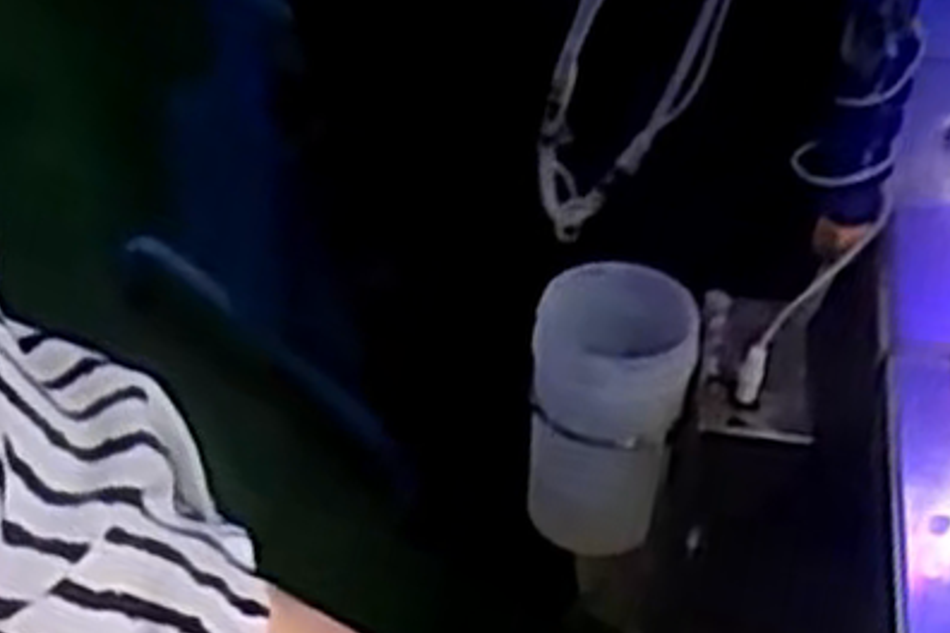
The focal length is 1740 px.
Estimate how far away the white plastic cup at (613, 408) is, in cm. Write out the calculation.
Opposite edges: (617, 261), (610, 557)
Actual size ≈ 14.0 cm
Apparent size = √((617 - 610)² + (557 - 261)²) = 296 px
Distance = focal length × actual size / apparent size = 1740 × 14.0 / 296 = 82.3 cm
